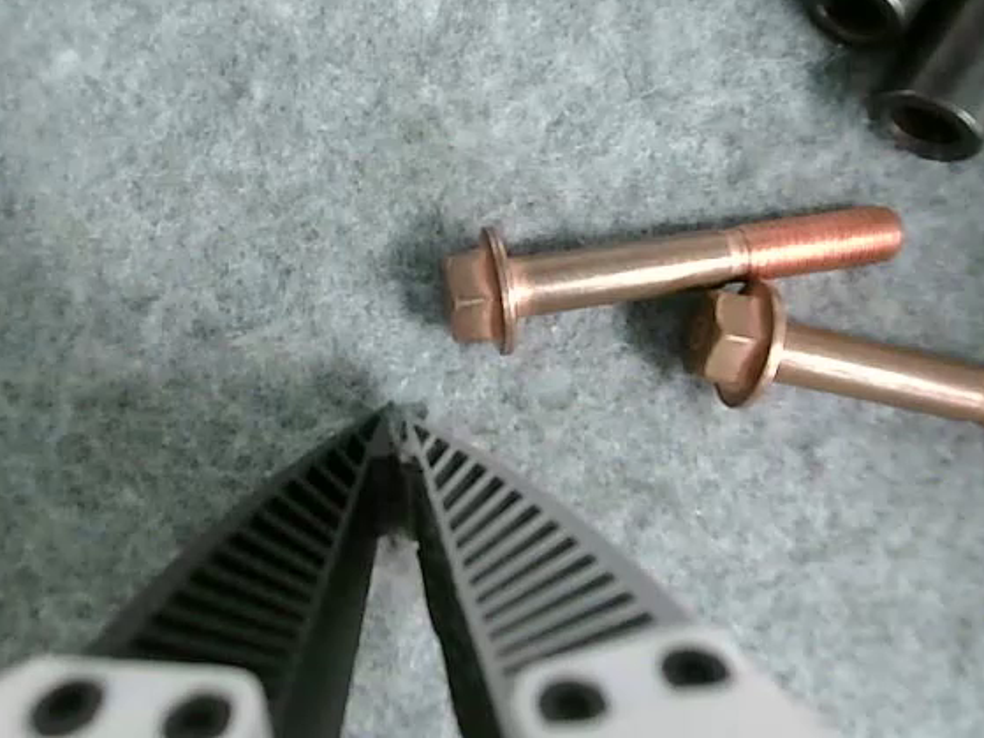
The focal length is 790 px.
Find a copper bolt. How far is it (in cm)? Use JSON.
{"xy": [747, 346], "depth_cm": 11.9}
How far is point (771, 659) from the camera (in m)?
0.13
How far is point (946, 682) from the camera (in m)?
0.13
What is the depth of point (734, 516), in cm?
13.3
